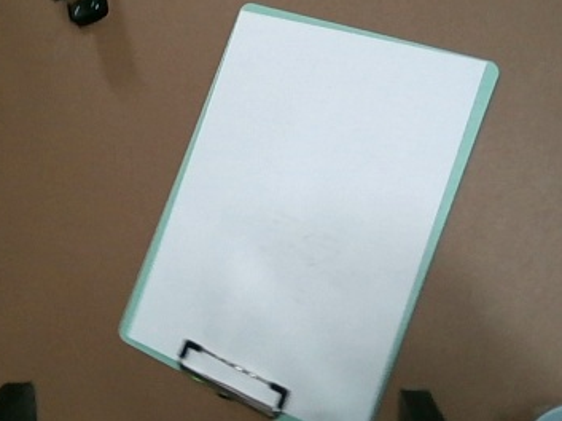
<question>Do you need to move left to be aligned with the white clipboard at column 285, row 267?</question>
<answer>No.</answer>
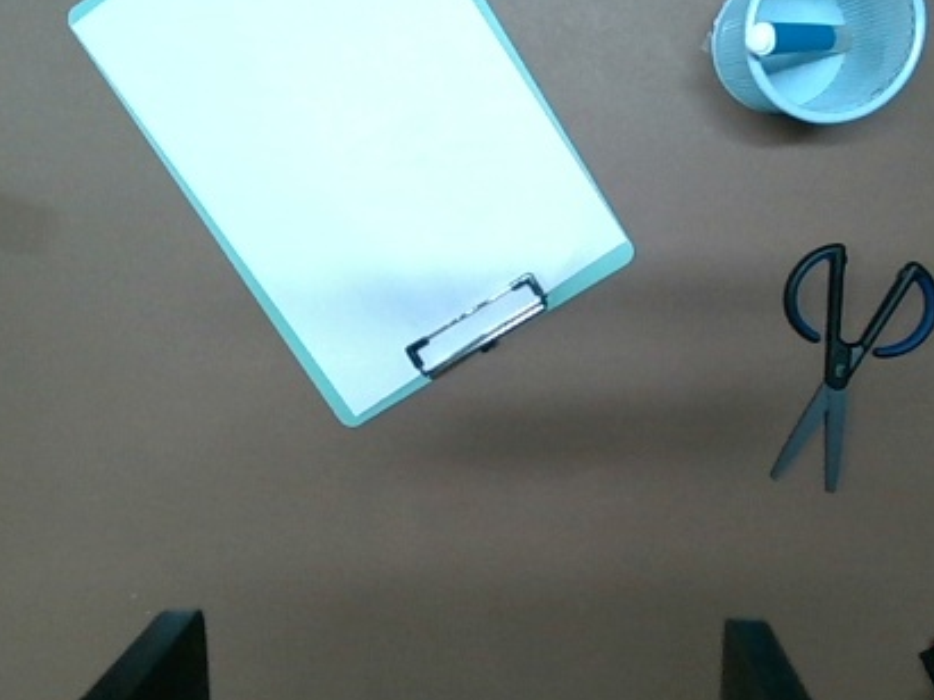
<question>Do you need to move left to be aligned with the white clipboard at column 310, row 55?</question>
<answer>Yes.</answer>
